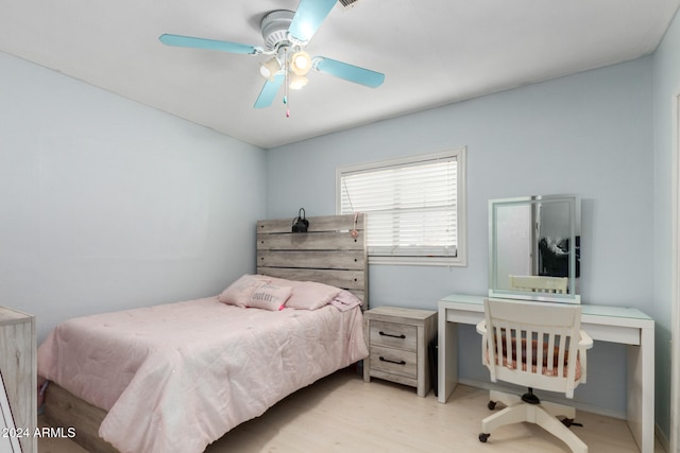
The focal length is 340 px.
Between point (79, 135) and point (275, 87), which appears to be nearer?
point (275, 87)

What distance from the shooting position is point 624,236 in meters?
2.39

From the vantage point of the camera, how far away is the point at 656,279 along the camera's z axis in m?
2.26

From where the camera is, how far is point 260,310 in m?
2.91

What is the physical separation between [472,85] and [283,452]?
2.96m

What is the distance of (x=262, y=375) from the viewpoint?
7.02ft

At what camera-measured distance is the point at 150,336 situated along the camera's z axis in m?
1.97

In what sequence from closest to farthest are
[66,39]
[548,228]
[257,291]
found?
1. [66,39]
2. [548,228]
3. [257,291]

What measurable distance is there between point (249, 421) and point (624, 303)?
9.10 feet

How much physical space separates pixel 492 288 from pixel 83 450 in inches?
119

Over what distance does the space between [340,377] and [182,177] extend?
8.22 ft

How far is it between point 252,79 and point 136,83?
939mm

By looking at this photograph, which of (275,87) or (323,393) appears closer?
(275,87)

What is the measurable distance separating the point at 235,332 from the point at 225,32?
1.84m

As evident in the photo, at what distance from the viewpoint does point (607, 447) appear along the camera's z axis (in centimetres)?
206

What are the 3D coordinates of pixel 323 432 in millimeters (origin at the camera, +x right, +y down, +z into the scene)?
(-109, 1364, 2234)

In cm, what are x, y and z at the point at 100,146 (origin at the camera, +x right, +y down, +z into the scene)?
(-195, -65, 275)

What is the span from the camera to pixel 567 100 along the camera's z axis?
258 centimetres

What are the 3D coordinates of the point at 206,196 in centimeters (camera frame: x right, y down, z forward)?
(-143, -32, 362)

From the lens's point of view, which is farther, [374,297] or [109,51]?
[374,297]

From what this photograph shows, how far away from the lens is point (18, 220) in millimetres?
2309

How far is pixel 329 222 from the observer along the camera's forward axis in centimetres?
364

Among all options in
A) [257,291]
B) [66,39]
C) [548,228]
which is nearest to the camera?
[66,39]
